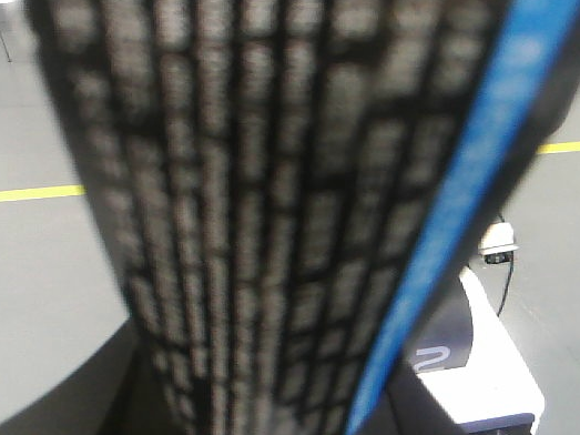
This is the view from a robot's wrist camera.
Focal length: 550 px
Find the distance between point (373,12) and the camera. (Unit: millimetres)

It's about 43 mm away.

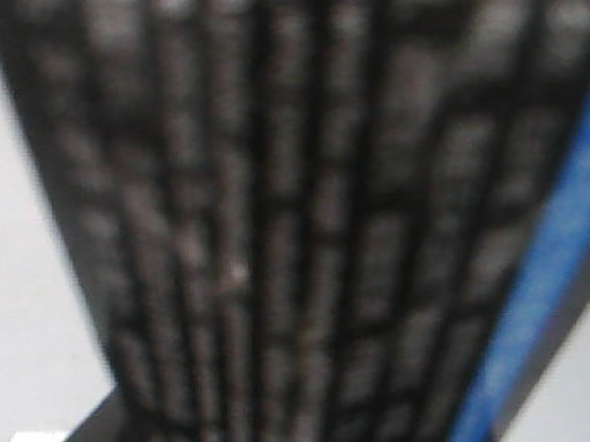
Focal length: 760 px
Find the distance between point (546,23) and the camera. (Unit: millimetres)

It's about 40 mm away.

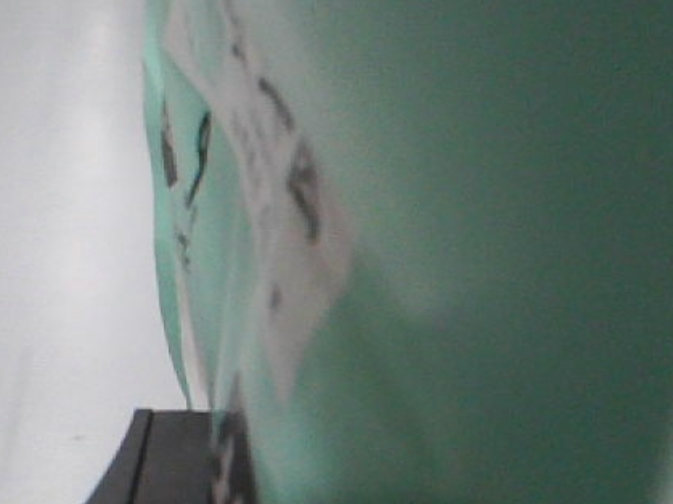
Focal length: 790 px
Find the distance between point (360,238) and the camera. (Unit: millimetres)

It's about 75 mm away.

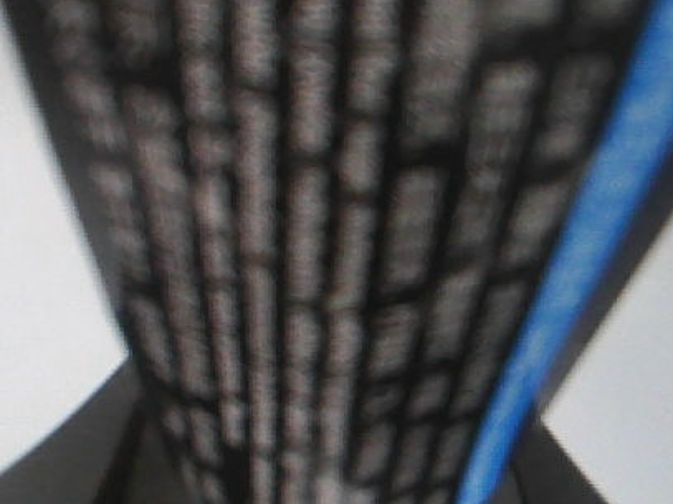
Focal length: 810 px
Find the distance between point (91,461) and the camera. (Unit: millimetres)

It's about 78 mm away.

